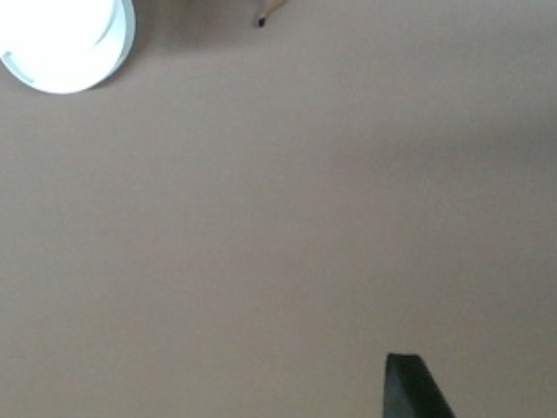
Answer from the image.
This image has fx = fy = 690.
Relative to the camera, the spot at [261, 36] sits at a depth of 59 centimetres.
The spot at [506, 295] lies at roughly 66 centimetres from the camera.
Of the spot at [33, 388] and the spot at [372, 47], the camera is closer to the spot at [372, 47].
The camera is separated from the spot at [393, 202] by 64 centimetres.
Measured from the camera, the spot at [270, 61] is 59 centimetres away.
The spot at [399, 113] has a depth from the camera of 61 centimetres.
